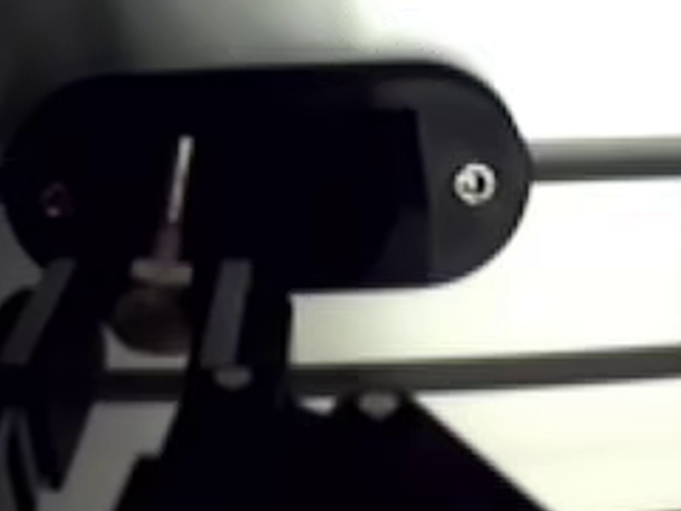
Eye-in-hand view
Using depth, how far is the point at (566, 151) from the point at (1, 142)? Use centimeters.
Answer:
11.6
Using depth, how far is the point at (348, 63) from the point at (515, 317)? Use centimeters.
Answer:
6.7
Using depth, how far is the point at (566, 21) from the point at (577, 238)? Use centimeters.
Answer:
4.7
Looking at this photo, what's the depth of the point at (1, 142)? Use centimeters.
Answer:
21.3
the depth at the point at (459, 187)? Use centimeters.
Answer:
20.2
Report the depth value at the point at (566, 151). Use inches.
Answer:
8.7
